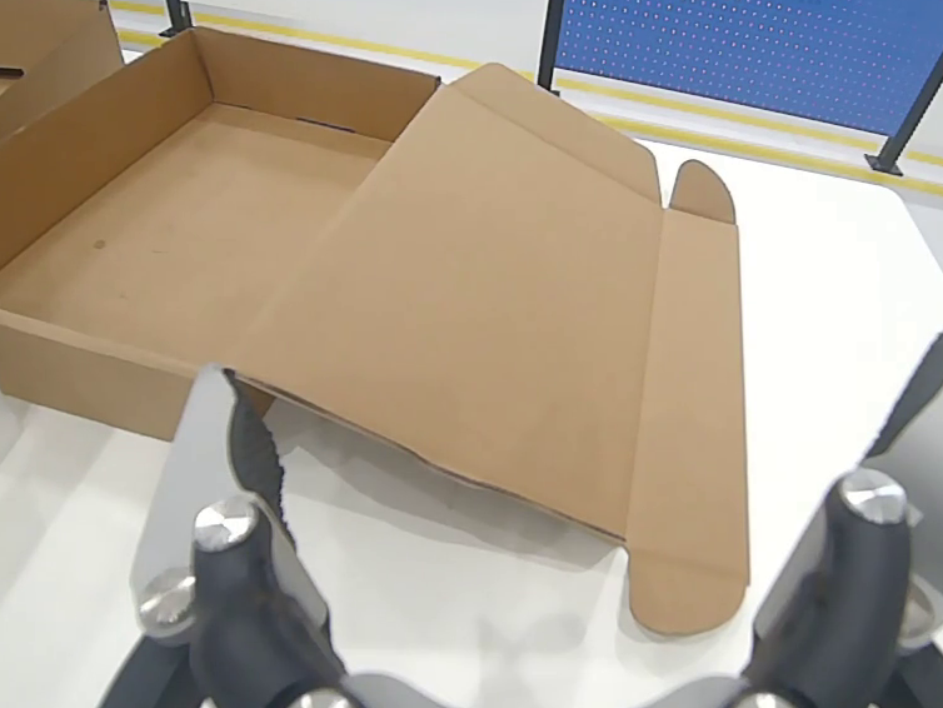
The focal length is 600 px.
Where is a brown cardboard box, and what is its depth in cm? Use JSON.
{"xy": [464, 272], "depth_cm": 34.8}
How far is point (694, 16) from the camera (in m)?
2.194
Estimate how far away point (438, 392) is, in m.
0.287
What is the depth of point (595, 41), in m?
2.297
